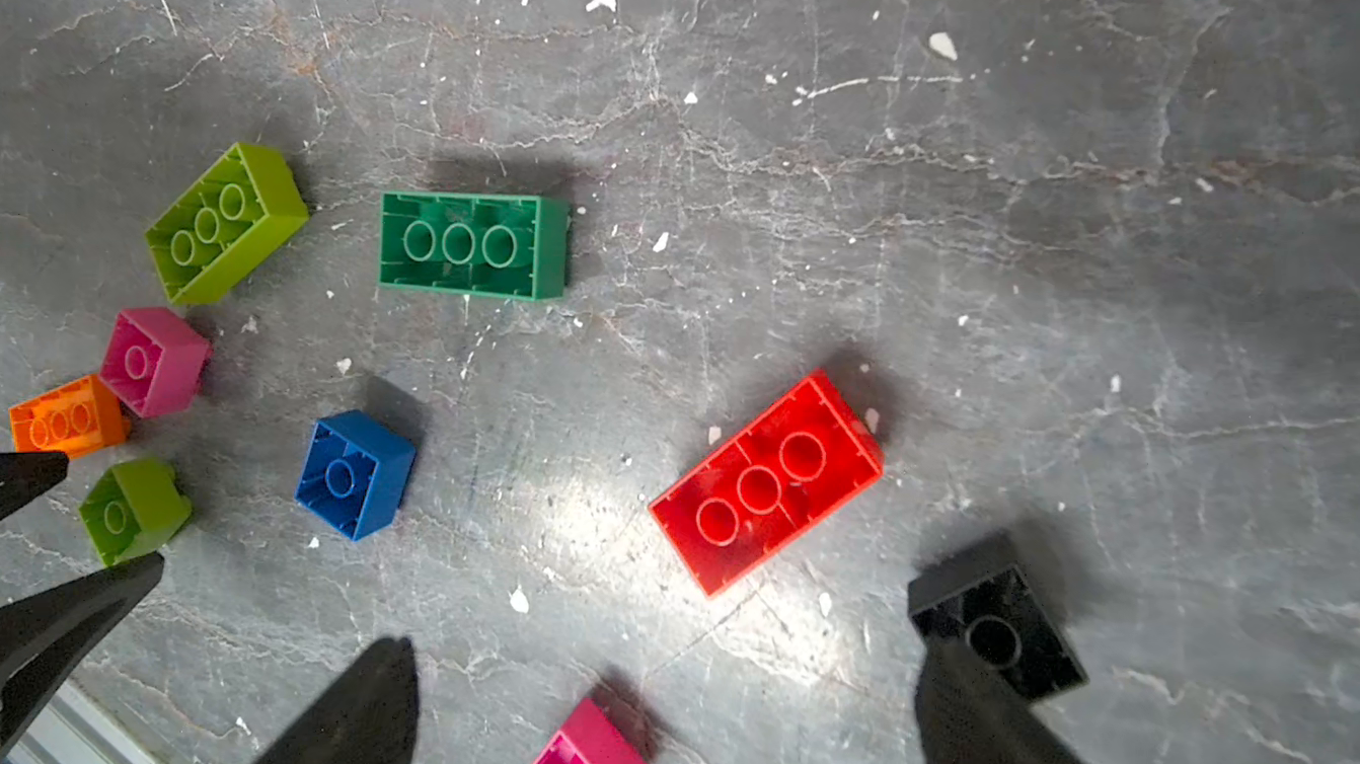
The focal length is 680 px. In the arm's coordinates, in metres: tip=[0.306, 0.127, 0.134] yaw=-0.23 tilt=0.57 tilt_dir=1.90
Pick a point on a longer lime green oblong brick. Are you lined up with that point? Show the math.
Longer lime green oblong brick: pixel (236, 215)
Going straight down, the gripper lands at: (802, 475)
Offset right in the picture ≈ -0.220 m
Offset up in the picture ≈ 0.076 m
Picture right, in the arm's axes = (cos(yaw), sin(yaw)) = (cos(-0.23), sin(-0.23)) = (0.974, -0.228)
Picture up, in the arm's axes = (-sin(yaw), cos(yaw)) = (0.228, 0.974)
Move = offset right × picture right + offset up × picture up = -0.220 × (0.974, -0.228) + 0.076 × (0.228, 0.974) = (-0.197, 0.124) m
New position = tip + move = (0.306, 0.127) + (-0.197, 0.124) = (0.109, 0.251) m
Length of the move = √((-0.197)² + 0.124²) = 0.233 m
Lined up (within 0.02 m)? 0.233 ≥ 0.02, so no
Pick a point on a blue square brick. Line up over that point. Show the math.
Blue square brick: pixel (359, 455)
Going straight down, the gripper lands at: (802, 475)
Offset right in the picture ≈ -0.166 m
Offset up in the picture ≈ -0.009 m (measured parallel to the ground, though from here the point appears above the landing spot)
Picture right, in the arm's axes = (cos(yaw), sin(yaw)) = (cos(-0.23), sin(-0.23)) = (0.974, -0.228)
Picture up, in the arm's axes = (-sin(yaw), cos(yaw)) = (0.228, 0.974)
Move = offset right × picture right + offset up × picture up = -0.166 × (0.974, -0.228) + (-0.009) × (0.228, 0.974) = (-0.164, 0.029) m
New position = tip + move = (0.306, 0.127) + (-0.164, 0.029) = (0.142, 0.156) m
Length of the move = √((-0.164)² + 0.029²) = 0.167 m
Lined up to begin with (within 0.02 m)? 0.167 ≥ 0.02, so no
